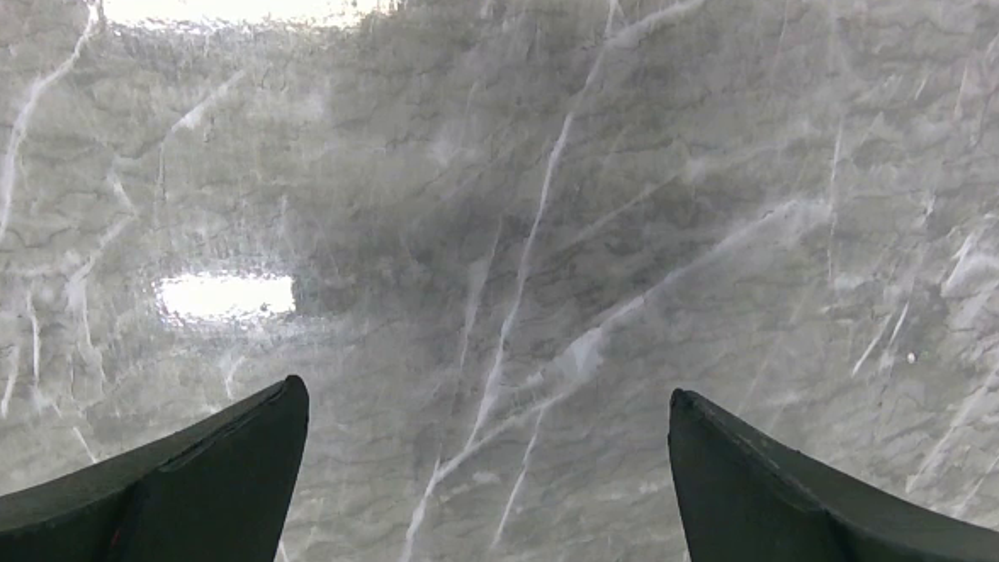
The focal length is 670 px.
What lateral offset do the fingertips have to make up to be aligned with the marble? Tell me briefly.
About 0.3 cm right.
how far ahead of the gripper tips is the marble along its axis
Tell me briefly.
Estimated 7.4 cm.
